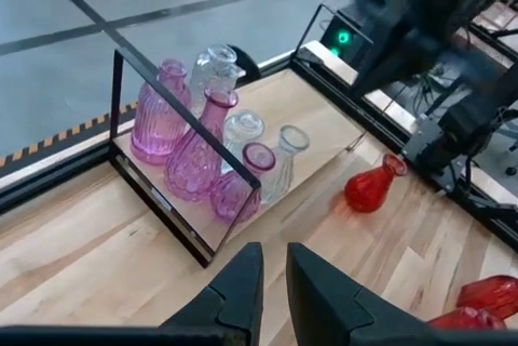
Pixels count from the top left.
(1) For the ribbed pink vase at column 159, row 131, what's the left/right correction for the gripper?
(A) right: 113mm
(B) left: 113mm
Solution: B
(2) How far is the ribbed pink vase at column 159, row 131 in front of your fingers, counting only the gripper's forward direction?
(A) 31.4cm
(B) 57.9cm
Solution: A
